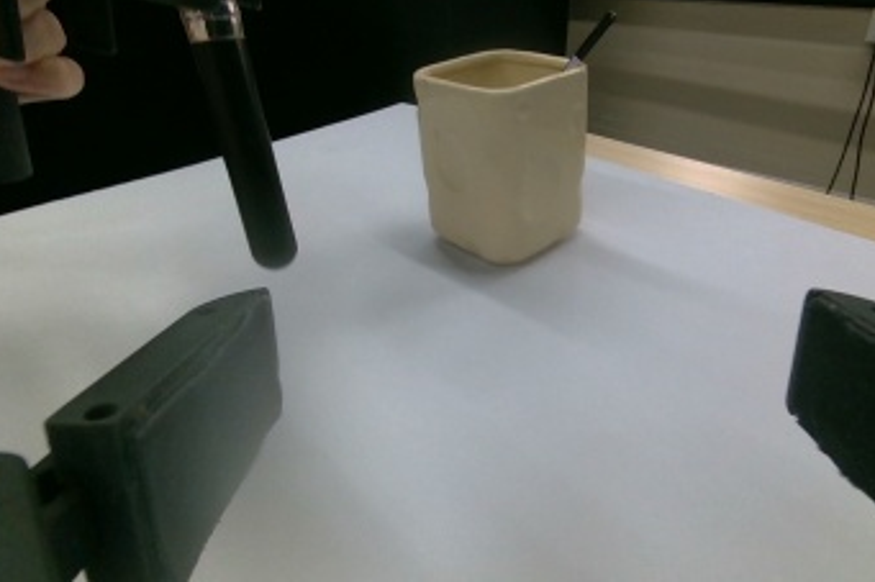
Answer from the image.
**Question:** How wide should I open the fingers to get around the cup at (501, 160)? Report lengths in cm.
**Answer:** About 9.4 cm, judging by the image.

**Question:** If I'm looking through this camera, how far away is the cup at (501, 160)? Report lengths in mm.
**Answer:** Estimated at 297 mm.

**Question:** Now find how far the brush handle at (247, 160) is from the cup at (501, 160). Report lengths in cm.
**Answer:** I'd say 14.8 cm.

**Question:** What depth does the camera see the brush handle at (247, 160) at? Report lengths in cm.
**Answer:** About 17.9 cm from the camera.

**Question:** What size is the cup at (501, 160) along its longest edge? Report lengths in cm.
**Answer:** It's 13.9 cm long.

